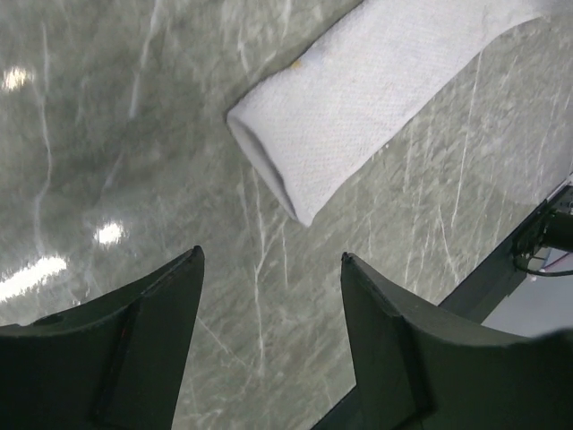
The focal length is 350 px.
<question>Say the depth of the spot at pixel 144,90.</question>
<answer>about 0.207m</answer>
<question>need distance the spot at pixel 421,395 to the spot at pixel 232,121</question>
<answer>about 0.206m</answer>
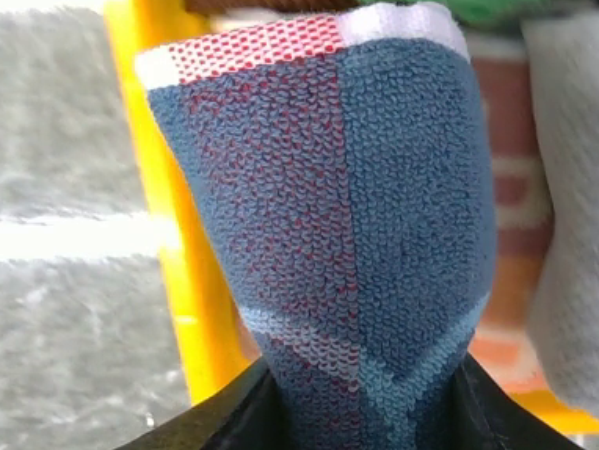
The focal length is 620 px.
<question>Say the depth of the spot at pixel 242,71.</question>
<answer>about 0.099m</answer>
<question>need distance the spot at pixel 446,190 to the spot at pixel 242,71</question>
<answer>about 0.038m</answer>
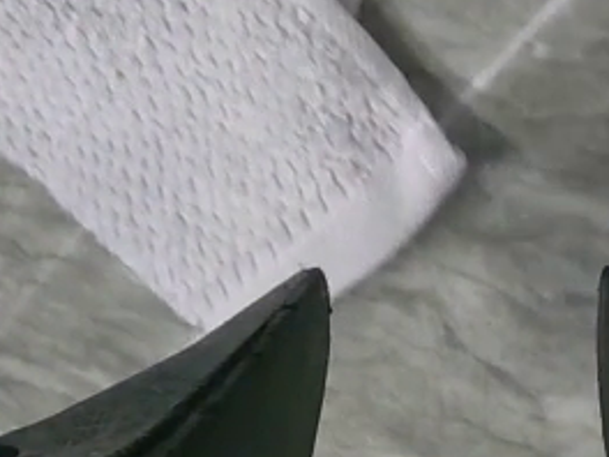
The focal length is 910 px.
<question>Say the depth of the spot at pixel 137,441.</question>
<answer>about 0.086m</answer>
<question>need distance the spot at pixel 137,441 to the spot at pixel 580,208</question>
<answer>about 0.111m</answer>
